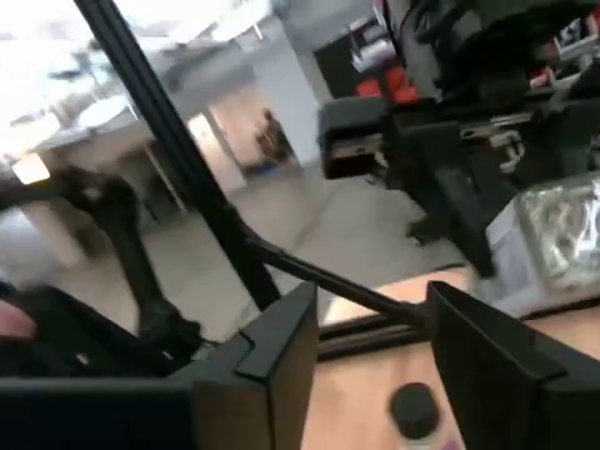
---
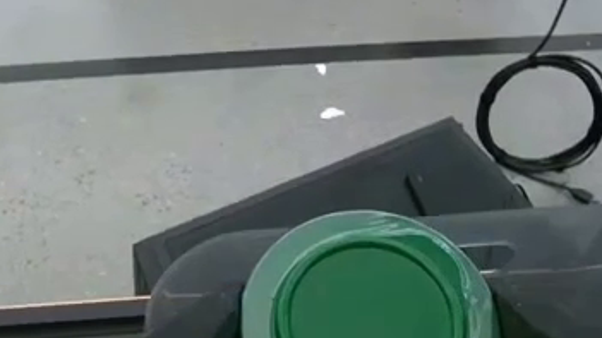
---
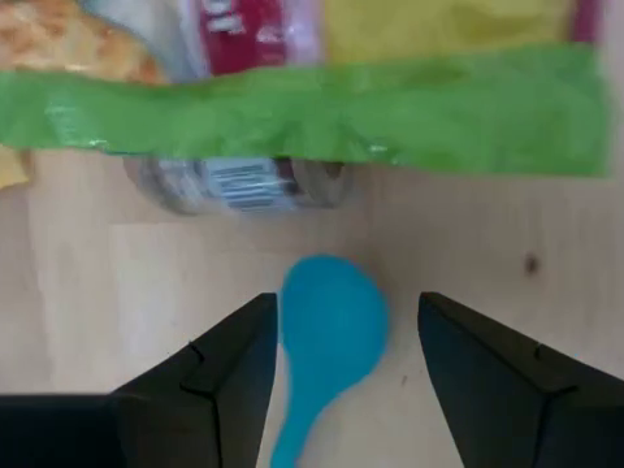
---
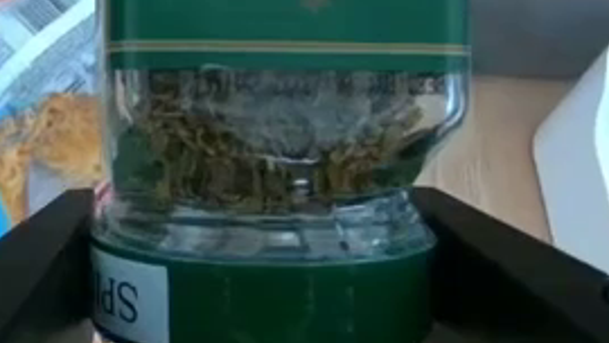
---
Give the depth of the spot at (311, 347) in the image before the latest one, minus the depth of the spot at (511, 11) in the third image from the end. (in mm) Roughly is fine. -1549 millimeters
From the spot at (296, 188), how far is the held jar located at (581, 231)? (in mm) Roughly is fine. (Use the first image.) roughly 5121 millimeters
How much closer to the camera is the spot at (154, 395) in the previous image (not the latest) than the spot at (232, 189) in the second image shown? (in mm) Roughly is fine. 1241 millimeters
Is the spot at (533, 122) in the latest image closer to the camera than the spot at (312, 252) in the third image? no
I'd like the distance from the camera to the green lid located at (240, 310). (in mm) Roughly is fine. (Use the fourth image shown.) roughly 78 millimeters
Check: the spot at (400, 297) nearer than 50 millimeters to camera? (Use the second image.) no
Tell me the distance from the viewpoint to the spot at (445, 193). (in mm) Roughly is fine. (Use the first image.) roughly 188 millimeters
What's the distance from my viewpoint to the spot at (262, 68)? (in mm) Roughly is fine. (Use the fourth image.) roughly 77 millimeters
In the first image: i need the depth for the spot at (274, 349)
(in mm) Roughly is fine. roughly 68 millimeters
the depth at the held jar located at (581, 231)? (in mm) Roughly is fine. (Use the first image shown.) roughly 136 millimeters
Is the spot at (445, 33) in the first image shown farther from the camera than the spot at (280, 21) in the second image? no
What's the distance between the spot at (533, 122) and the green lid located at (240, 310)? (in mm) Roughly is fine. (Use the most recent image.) roughly 350 millimeters
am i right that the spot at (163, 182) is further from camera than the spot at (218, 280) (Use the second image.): yes
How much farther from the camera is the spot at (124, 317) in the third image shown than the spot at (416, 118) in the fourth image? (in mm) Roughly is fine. 92 millimeters
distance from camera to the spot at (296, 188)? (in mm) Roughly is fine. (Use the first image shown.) roughly 5233 millimeters
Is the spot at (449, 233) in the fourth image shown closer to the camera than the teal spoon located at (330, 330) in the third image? yes
